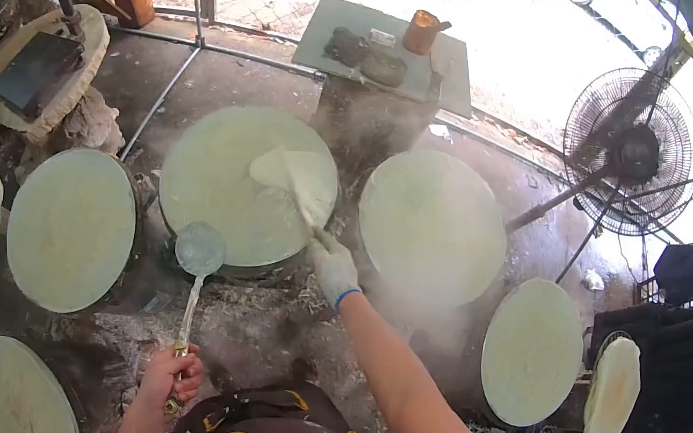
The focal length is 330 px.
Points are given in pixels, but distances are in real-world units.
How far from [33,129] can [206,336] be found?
3.477ft

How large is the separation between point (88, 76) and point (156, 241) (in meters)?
0.662

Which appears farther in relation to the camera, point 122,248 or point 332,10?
point 332,10

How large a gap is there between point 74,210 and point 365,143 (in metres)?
0.798

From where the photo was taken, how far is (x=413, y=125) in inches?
33.74

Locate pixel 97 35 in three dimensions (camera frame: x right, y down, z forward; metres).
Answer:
(-0.927, -0.665, 0.832)

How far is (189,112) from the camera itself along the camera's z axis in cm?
168.0

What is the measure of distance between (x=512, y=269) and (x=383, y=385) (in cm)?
161.5

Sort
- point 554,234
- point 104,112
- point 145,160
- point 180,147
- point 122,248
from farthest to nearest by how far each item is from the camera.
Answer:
point 554,234
point 145,160
point 104,112
point 180,147
point 122,248

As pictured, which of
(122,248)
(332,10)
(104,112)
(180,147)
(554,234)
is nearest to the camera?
(122,248)

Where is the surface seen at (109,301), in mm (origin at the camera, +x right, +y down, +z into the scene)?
(-489, 190, 545)

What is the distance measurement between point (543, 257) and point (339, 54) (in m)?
1.826

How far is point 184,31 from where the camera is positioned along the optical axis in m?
1.888

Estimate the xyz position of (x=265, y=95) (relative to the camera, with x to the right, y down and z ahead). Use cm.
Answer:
(-45.2, -67.7, 173.0)

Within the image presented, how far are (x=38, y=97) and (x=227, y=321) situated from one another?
116.3cm

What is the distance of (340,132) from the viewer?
0.981 meters

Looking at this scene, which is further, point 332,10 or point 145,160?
point 145,160

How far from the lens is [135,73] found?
5.388 ft

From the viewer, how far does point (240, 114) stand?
27.48 inches

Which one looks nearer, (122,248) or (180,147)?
(122,248)

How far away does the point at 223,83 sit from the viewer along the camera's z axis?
174.4cm

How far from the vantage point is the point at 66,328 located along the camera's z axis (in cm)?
75.0

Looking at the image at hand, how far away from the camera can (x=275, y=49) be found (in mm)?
1929
